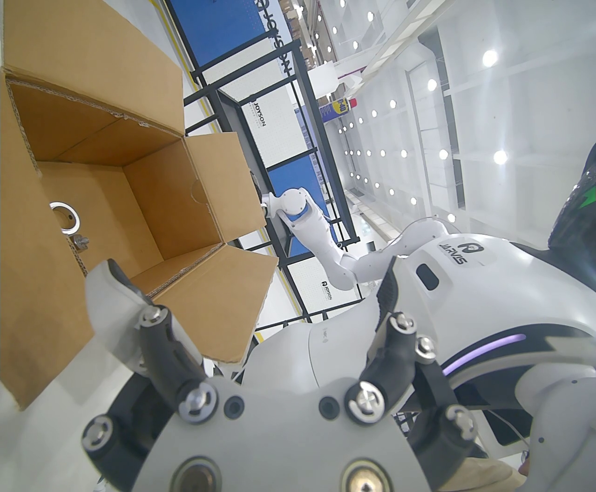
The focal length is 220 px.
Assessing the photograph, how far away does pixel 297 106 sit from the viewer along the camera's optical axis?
290.4cm

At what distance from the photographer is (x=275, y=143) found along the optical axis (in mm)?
3007

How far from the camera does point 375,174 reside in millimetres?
6387

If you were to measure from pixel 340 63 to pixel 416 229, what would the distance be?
18.162 ft

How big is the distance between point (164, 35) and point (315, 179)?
2431mm

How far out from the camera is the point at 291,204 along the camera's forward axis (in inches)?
25.93

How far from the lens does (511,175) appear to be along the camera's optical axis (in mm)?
3524

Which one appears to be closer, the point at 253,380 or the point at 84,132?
the point at 84,132

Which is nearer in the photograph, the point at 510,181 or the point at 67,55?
the point at 67,55

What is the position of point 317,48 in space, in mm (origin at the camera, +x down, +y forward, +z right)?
(-4434, 4680, 732)

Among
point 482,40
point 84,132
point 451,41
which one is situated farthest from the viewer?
point 451,41

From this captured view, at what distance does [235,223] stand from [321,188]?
2887 mm

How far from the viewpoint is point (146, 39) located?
1.008 ft

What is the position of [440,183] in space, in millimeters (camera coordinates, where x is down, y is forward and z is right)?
(-1486, 4844, 3492)

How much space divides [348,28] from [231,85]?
3.766 meters

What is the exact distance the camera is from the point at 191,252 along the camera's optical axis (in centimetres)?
48.5

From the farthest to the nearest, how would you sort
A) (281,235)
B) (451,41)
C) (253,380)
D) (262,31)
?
(451,41)
(262,31)
(281,235)
(253,380)

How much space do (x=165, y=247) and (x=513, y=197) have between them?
212.49 inches

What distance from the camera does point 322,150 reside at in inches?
36.31

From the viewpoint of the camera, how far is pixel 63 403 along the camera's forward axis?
9.84 inches

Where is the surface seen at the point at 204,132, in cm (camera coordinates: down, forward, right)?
(-142.1, 264.4, -96.6)

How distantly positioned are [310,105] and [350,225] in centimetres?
51.0

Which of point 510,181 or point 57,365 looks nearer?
point 57,365
